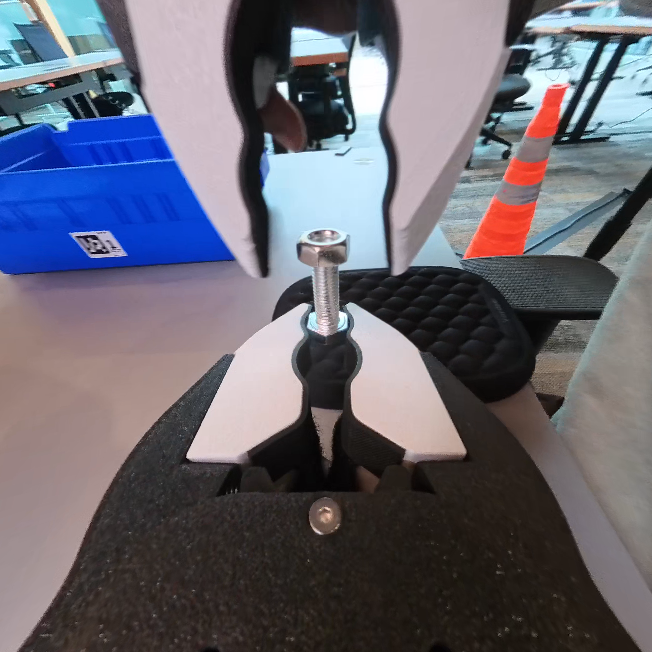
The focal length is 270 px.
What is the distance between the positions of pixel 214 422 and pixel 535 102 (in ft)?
14.802

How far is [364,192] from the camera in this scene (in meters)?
0.400

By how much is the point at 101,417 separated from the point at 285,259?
0.205 meters

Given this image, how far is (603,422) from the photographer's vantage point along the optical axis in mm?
161

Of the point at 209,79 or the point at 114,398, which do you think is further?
the point at 114,398

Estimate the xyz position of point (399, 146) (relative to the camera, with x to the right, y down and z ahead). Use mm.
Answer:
(18, -43, 66)

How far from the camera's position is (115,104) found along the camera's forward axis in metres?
2.483

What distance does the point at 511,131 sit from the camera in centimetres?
262.3

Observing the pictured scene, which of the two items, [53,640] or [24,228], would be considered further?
[24,228]

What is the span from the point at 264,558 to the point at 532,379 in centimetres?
118.8

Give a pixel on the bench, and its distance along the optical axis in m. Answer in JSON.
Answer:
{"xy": [106, 335], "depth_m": 0.236}

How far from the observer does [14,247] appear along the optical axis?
10.99 inches

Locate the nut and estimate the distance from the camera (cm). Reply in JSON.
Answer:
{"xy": [323, 247], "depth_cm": 8.6}

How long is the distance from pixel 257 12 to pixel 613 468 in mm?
246

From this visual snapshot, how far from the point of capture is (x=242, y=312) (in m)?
0.245

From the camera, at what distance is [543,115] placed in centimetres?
74.3

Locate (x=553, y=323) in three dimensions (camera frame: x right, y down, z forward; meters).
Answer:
(0.250, -0.003, 0.300)

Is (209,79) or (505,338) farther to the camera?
(505,338)

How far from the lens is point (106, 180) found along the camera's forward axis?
0.226 meters
